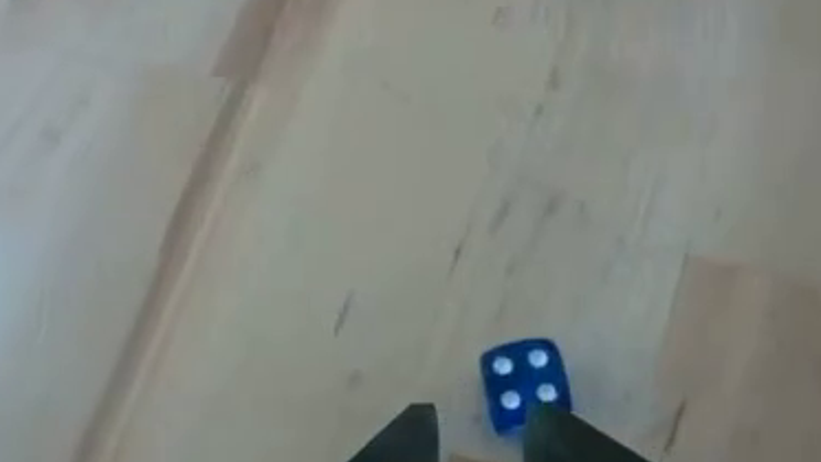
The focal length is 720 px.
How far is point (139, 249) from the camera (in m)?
0.153
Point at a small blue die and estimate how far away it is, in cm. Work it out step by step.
Location: (522, 366)
Edges: (487, 393), (567, 377)
Apparent size = sqrt((567 - 487)**2 + (393 - 377)**2) = 82 px
Actual size ~ 1.4 cm
Depth = focal length * actual size / apparent size = 720 * 1.4 / 82 = 12.3 cm
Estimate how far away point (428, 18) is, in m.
0.162
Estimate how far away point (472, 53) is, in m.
0.157
